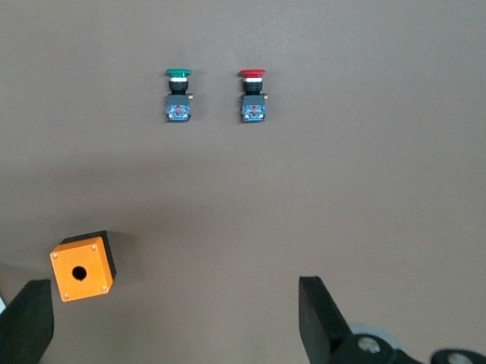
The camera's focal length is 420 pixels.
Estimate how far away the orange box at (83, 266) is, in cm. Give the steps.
True size ≈ 8.4 cm
Edges: (54, 273), (111, 260)
Size in pixels = √((111 - 54)² + (273 - 260)²) = 58 px
Distance = focal length × true size / size in pixels = 420 × 8.4 / 58 = 60.8 cm
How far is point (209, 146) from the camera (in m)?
0.659
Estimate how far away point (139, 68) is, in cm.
64.6
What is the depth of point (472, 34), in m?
0.640
